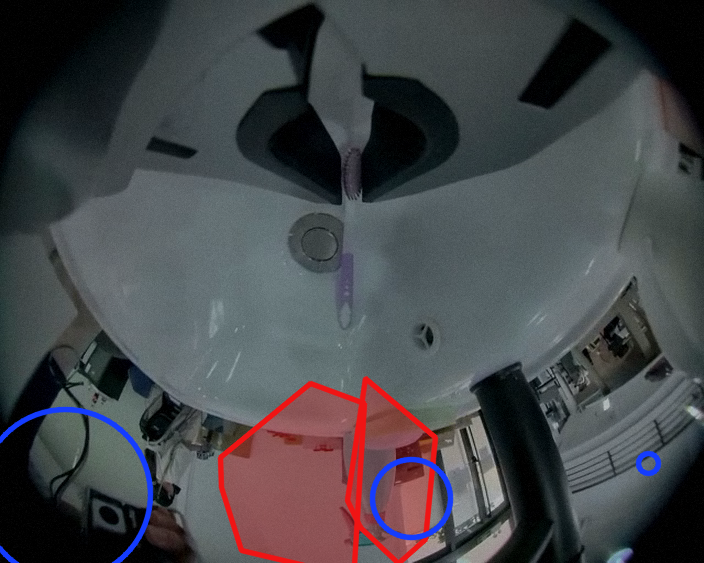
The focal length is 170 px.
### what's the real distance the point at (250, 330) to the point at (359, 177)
~24.2cm

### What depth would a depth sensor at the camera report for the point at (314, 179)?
~7.3cm

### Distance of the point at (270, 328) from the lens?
~22.5cm

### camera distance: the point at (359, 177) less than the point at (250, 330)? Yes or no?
yes

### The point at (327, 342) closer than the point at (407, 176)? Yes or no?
no

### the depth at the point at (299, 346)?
~23.3cm

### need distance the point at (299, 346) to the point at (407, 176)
~24.2cm

